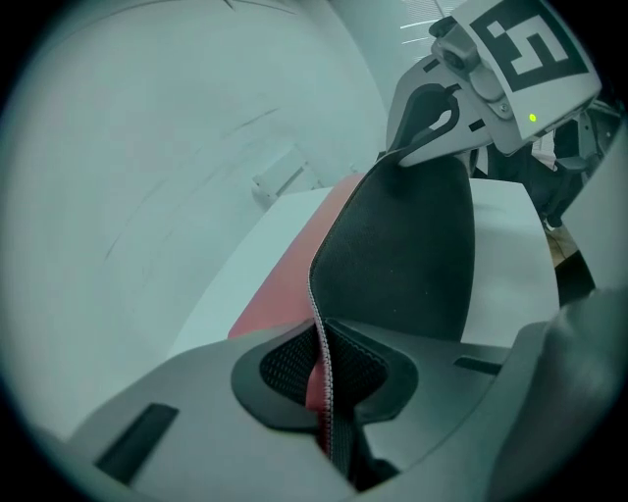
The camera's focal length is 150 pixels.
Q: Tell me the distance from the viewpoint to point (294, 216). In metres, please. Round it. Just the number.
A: 0.34
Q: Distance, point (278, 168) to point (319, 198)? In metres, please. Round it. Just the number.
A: 0.43
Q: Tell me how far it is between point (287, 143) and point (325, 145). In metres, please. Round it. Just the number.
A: 0.36
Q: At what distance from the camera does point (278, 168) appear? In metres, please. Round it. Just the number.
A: 0.63
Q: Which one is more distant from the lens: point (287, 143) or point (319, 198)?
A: point (287, 143)
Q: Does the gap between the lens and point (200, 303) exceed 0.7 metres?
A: no
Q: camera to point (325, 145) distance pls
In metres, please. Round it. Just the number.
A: 0.92
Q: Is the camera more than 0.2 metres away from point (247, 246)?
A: yes
